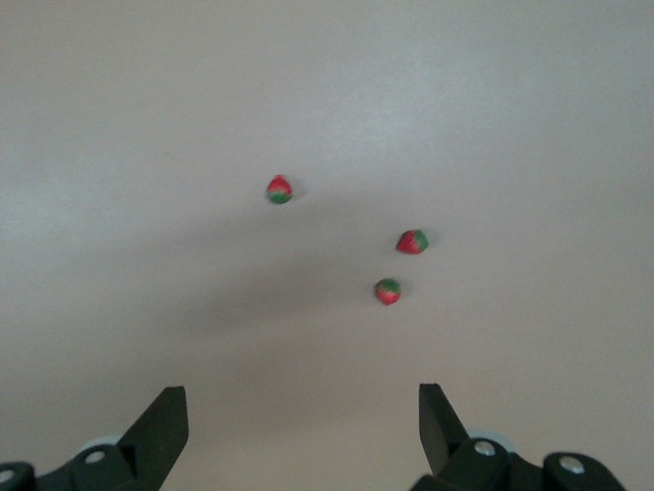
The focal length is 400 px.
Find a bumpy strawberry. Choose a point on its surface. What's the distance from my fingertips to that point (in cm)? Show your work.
Where the fingertips would meet: at (303, 391), depth ≈ 16.4 cm
Bumpy strawberry: at (412, 242), depth ≈ 51.0 cm
Ahead = object depth - fingertip depth = 51.0 - 16.4 = 34.6 cm
Right of the fingertips ≈ 11.7 cm
Down from the fingertips ≈ -6.5 cm
Straight-line distance = √(ahead² + right² + down²) = √(34.6² + 11.7² + (-6.5)²) = 37.1 cm
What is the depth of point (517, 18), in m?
0.467
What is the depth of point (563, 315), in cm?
55.0
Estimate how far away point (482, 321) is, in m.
0.554
